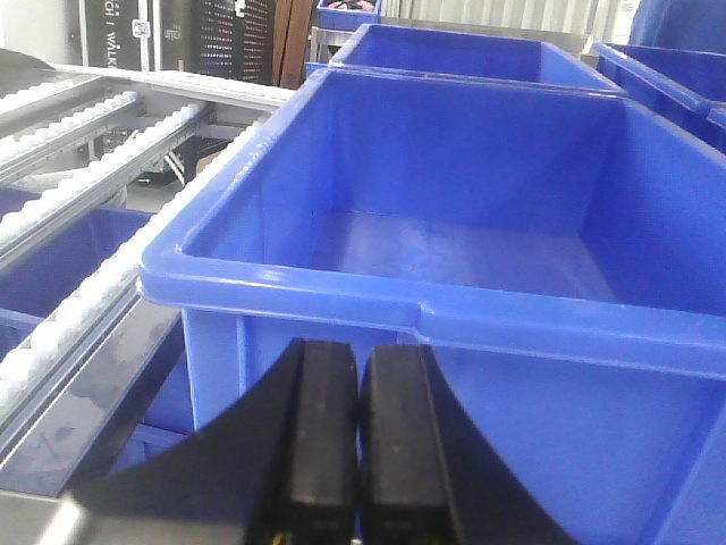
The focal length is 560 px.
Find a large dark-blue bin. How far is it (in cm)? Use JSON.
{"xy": [399, 50], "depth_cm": 97.4}
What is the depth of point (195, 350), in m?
0.253
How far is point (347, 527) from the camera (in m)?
0.076
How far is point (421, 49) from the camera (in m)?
0.972
